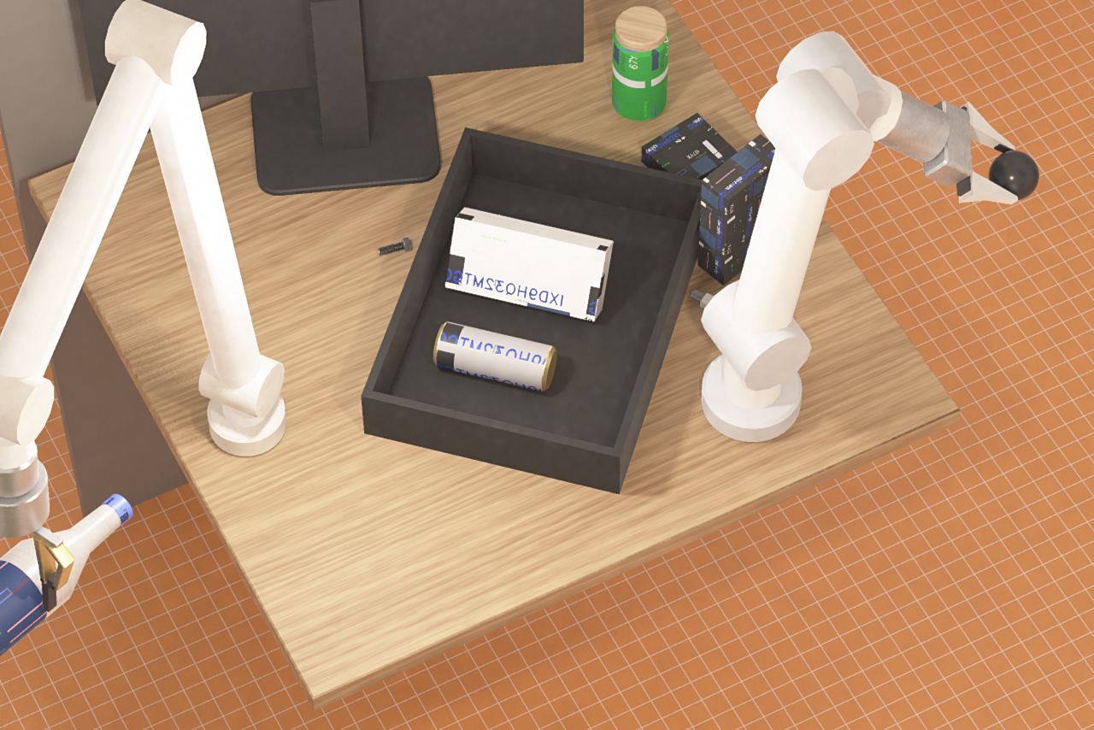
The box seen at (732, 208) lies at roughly 3.95 metres from the camera.
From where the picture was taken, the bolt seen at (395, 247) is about 4.08 metres away.
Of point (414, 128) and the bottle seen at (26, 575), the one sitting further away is point (414, 128).
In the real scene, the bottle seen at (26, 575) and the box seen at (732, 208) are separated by 0.96 metres, point to point.
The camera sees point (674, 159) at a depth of 4.13 metres.
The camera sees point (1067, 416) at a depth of 4.91 metres.
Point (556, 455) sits 3.86 metres from the camera.
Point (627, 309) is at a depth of 4.04 metres.
